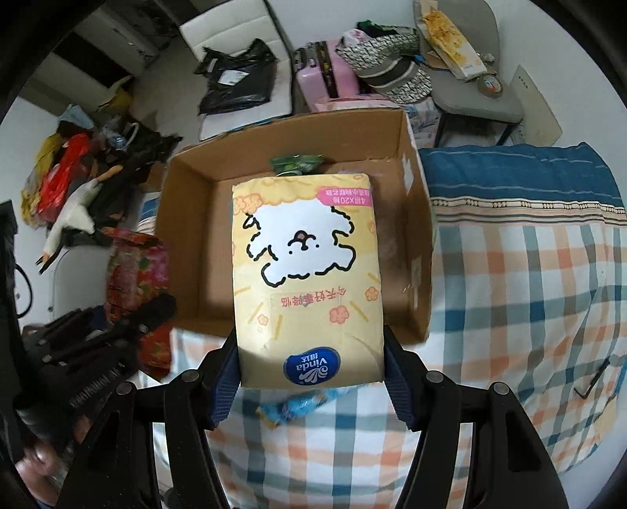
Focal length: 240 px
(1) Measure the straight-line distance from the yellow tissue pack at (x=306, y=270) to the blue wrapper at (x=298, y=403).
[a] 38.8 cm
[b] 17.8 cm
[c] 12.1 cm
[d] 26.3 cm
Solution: [d] 26.3 cm
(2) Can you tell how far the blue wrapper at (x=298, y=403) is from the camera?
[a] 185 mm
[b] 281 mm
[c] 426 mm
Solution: [b] 281 mm
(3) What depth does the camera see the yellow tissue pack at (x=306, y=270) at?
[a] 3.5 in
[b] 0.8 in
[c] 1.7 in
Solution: [a] 3.5 in
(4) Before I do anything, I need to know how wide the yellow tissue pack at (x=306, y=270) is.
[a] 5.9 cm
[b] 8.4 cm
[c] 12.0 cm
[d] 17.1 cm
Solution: [a] 5.9 cm
